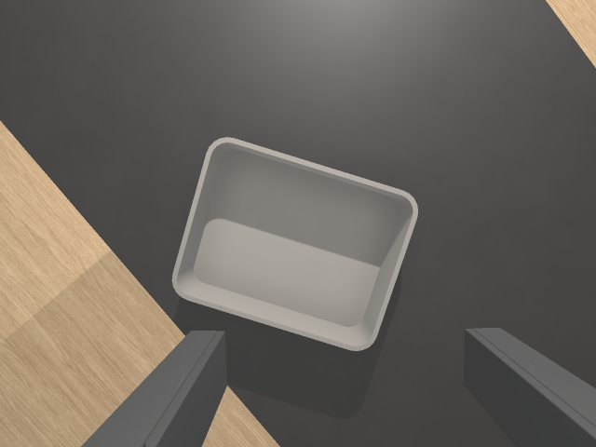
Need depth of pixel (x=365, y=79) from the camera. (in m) Somewhere near 0.381 m.
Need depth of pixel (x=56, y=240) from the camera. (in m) Somewhere near 1.322 m.
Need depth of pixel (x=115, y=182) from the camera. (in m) Somewhere near 0.398 m.
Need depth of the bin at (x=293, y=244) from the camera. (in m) Somewhere near 0.396 m.
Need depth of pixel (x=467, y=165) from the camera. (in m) Somewhere near 0.387 m.
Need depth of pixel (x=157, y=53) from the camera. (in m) Somewhere near 0.384 m.
